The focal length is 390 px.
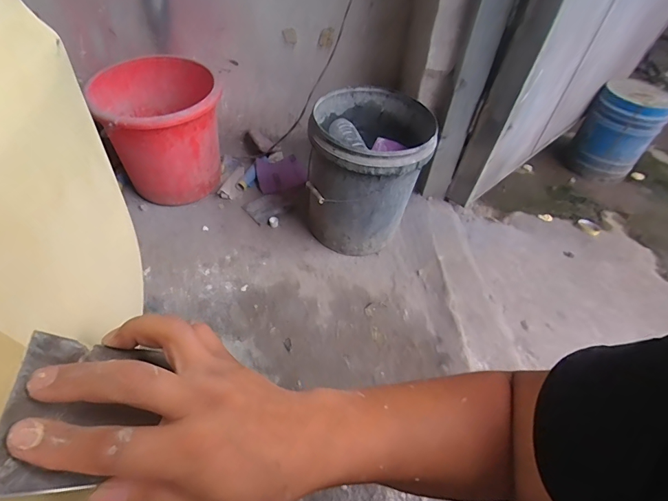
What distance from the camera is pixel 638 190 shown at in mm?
1871

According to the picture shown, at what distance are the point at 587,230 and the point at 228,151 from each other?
1413 mm

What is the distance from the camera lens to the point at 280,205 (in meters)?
1.290

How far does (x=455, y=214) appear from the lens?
1358mm

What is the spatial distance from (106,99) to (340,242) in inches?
34.17

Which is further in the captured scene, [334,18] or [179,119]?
[334,18]

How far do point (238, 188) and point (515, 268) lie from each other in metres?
0.915

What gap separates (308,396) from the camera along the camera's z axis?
0.246 meters

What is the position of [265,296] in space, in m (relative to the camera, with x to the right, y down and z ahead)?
(-0.186, 0.122, 1.039)

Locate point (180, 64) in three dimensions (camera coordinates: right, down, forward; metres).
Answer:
(-0.473, -0.571, 1.182)

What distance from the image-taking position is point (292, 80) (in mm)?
1335

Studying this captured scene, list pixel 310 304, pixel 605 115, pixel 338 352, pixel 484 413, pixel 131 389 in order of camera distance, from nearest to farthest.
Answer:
pixel 131 389 → pixel 484 413 → pixel 338 352 → pixel 310 304 → pixel 605 115

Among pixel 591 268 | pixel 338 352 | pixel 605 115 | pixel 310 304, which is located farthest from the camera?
pixel 605 115

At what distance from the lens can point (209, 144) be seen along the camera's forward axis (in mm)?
1166

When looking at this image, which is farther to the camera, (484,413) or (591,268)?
(591,268)

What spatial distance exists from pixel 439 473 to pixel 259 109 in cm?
137.2

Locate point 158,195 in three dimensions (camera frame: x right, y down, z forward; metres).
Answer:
(-0.553, -0.174, 1.205)

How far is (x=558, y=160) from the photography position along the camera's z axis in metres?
1.932

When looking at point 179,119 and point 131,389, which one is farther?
point 179,119

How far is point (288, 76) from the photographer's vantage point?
4.347 ft

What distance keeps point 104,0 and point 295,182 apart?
80.7 centimetres

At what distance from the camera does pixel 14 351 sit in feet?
0.586

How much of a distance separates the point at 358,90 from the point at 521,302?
73.7 cm
